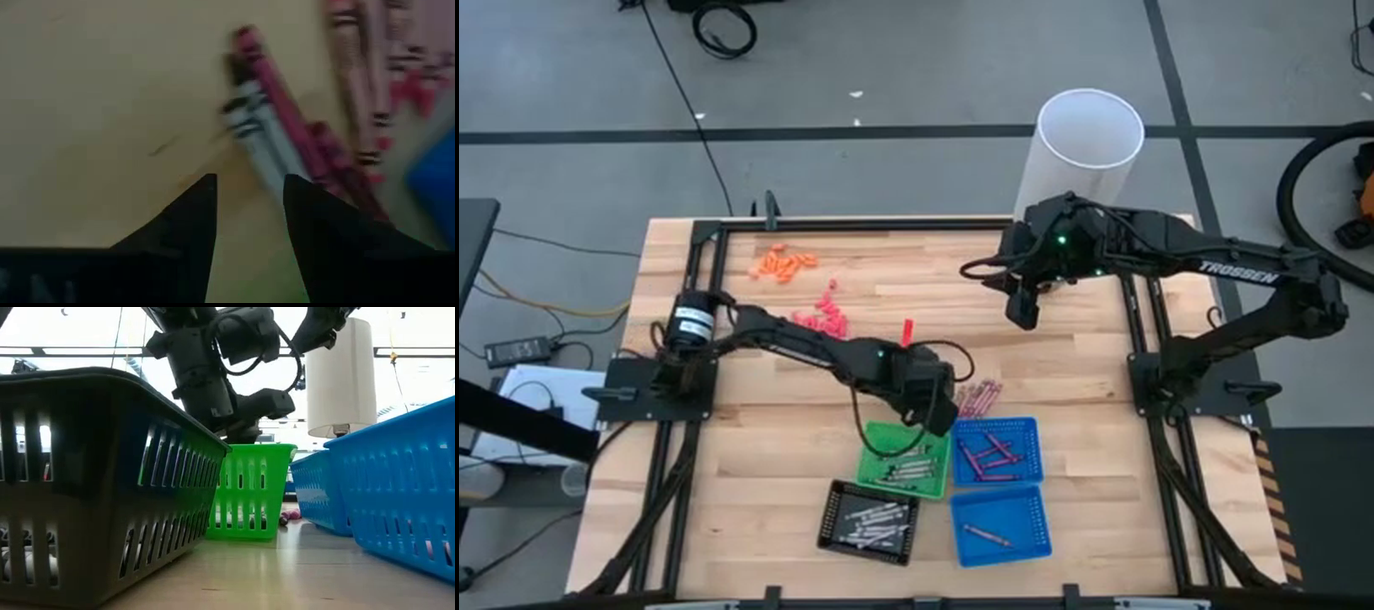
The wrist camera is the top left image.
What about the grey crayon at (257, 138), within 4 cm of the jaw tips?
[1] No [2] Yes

2

